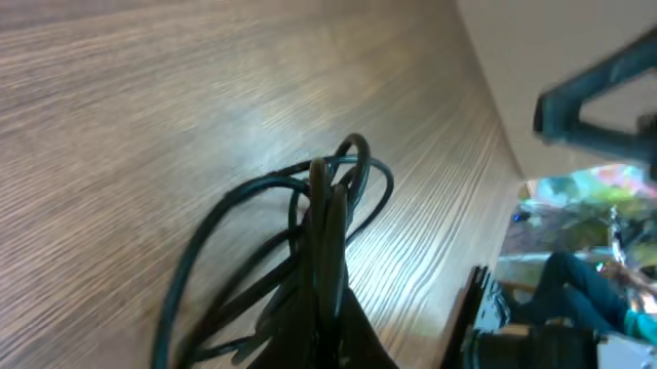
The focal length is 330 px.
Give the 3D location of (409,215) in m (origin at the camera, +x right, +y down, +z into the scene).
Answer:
(0.106, 0.040, 0.444)

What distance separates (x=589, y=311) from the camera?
1.354 metres

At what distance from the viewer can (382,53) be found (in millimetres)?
465

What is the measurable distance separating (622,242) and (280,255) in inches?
93.33

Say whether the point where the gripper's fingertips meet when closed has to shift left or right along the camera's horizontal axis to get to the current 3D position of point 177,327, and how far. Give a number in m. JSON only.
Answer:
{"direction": "left", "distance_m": 0.102}

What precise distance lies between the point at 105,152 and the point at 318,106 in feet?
0.681

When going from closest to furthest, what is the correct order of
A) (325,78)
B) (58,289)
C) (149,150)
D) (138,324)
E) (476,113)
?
(58,289) → (138,324) → (149,150) → (325,78) → (476,113)

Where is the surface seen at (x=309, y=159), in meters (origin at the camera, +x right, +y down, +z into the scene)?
(-0.020, -0.026, 0.335)

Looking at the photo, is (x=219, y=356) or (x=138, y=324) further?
(x=219, y=356)

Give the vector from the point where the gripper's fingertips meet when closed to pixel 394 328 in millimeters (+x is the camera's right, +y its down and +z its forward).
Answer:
(77, 132, 289)

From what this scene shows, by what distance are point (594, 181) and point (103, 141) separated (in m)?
2.603

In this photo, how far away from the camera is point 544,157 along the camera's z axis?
784 mm

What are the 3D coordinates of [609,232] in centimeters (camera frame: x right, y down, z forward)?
(165.7, 27.7, 194.8)

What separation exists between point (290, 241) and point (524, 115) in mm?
696

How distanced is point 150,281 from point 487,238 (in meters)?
0.568

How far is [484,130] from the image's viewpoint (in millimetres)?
690

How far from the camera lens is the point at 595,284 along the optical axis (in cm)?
141.6

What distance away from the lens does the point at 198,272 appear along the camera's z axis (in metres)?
0.241

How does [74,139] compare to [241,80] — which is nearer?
[74,139]

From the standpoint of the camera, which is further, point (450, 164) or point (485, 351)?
point (450, 164)

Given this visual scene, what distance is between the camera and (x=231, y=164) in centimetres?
27.4

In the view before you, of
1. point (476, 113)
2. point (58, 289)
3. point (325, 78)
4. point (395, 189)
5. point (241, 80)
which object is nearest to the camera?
point (58, 289)

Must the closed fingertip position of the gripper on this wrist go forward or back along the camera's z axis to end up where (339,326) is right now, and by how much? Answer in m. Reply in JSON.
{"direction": "back", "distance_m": 0.025}

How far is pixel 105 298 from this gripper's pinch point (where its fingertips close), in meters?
0.174

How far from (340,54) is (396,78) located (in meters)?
0.117

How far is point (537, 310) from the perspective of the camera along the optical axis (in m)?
1.444

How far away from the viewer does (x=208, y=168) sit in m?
0.260
